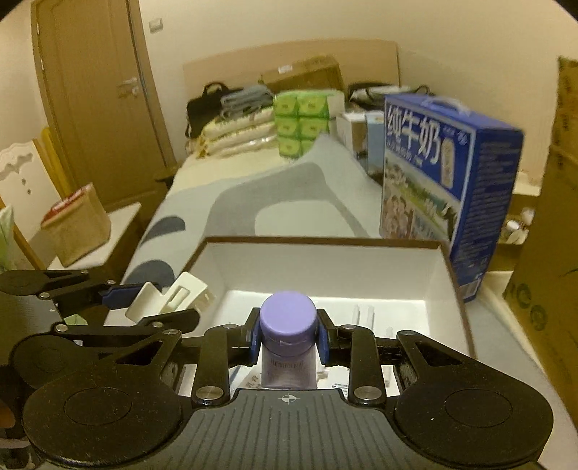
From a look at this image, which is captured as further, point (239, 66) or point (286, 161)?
point (239, 66)

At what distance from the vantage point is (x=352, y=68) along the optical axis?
1336 millimetres

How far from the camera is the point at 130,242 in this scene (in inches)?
36.66

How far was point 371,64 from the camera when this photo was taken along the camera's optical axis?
4.354 feet

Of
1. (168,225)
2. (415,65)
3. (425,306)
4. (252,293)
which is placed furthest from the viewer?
(415,65)

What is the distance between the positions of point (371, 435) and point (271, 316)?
0.07 metres

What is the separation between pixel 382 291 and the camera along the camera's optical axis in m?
0.39

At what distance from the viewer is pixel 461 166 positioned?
24.0 cm

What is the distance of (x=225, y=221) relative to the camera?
65.5 cm

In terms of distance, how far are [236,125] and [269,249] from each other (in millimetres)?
892

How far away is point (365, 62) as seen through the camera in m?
1.32

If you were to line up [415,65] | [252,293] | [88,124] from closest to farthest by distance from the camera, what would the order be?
1. [252,293]
2. [415,65]
3. [88,124]

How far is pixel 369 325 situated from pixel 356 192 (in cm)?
38.1

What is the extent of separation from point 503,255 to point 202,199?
0.78 meters

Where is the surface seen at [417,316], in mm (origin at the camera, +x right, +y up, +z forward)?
(192, -98, 361)

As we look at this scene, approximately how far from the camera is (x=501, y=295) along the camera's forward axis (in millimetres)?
351

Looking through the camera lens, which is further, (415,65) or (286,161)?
(415,65)

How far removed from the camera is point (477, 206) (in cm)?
24.9

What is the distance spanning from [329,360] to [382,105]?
1321mm

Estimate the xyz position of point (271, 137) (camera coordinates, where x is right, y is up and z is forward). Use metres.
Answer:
(-0.074, 0.492, 1.108)

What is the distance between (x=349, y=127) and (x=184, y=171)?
0.71 metres

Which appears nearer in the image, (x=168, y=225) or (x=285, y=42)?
(x=168, y=225)

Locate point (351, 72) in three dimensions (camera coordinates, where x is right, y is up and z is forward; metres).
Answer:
(0.381, 1.075, 1.348)
